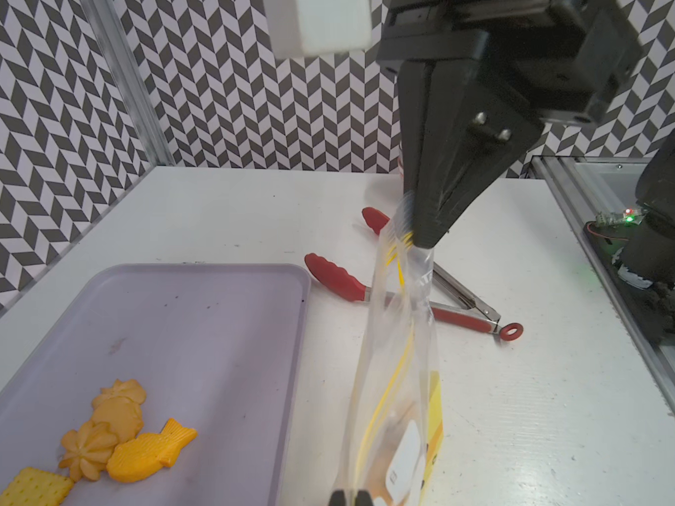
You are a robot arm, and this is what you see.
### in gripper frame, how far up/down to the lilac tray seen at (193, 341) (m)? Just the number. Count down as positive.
0.107

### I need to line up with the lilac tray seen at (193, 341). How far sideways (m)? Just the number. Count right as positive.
-0.140

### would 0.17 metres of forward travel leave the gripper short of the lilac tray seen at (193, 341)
Yes

